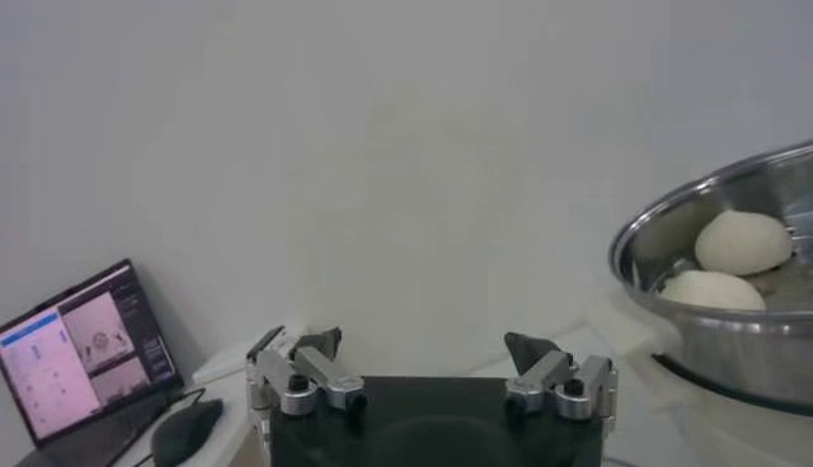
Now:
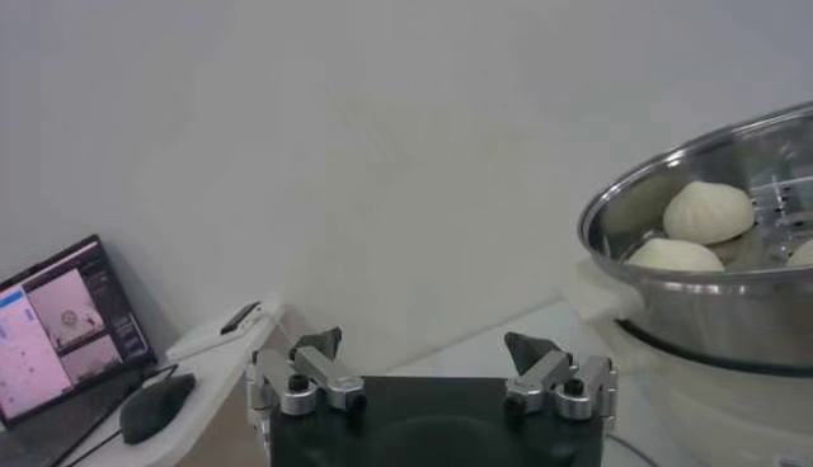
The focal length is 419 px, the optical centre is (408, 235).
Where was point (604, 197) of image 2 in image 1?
[633, 226]
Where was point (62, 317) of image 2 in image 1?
[94, 339]
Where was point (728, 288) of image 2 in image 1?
[771, 327]
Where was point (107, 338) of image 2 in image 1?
[136, 360]
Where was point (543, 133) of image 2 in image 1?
[567, 159]
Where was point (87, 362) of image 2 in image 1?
[116, 384]
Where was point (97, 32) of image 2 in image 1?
[136, 67]
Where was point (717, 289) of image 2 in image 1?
[758, 328]
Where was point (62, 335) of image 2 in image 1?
[93, 357]
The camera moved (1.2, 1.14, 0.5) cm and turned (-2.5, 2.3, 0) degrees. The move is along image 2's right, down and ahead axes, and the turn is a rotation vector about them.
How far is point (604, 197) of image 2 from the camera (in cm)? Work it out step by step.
In image 1: (633, 226)
Lens distortion: small
Corrected for the turn = (633, 226) rotated by (2.5, -2.3, 0) degrees = (612, 208)
Parallax in y = 208 - 197 = 11 px
Pixels from centre = 208 - 235 = -27 px
Depth = (focal length · move down - pixels from centre · move ahead) / parallax = (419 · 1.14 - (-27) · 0.5) / 11 = (477.66 - (-13.5)) / 11 = 491.16 / 11 = 44.7 cm
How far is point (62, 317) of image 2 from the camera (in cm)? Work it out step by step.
In image 1: (94, 339)
Lens distortion: small
Corrected for the turn = (94, 339) rotated by (2.5, -2.3, 0) degrees = (70, 323)
Parallax in x = 70 - 62 = 8 px, too small to triangulate
Estimated depth ≈ 75.1 cm
